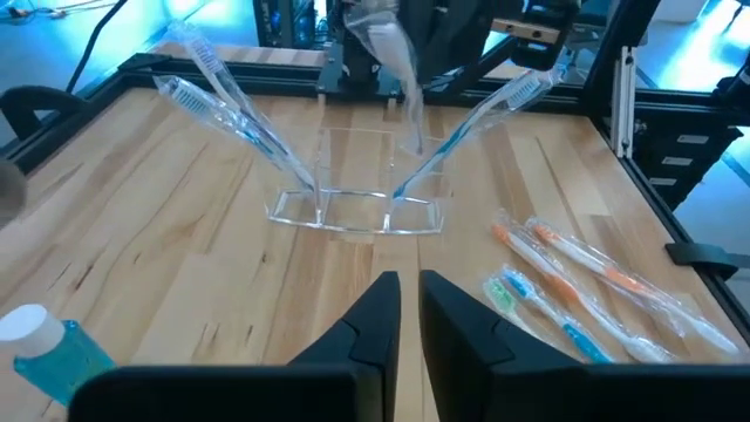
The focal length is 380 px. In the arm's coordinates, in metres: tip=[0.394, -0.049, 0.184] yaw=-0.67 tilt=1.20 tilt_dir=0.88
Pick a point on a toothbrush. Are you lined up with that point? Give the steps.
Toothbrush: pixel (517, 280)
Spot straight below the gripper: below the picture
Offset right in the picture ≈ 0.123 m
Offset up in the picture ≈ 0.148 m
Picture right, in the arm's axes = (cos(yaw), sin(yaw)) = (cos(-0.67), sin(-0.67)) = (0.784, -0.621)
Picture up, in the arm's axes = (-sin(yaw), cos(yaw)) = (0.621, 0.784)
Move = offset right × picture right + offset up × picture up = 0.123 × (0.784, -0.621) + 0.148 × (0.621, 0.784) = (0.188, 0.040) m
Goal = tip + move = (0.394, -0.049) + (0.188, 0.040) = (0.582, -0.009) m
Length of the move = √(0.188² + 0.040²) = 0.192 m
Lined up (within 0.02 m)? 0.192 ≥ 0.02, so no
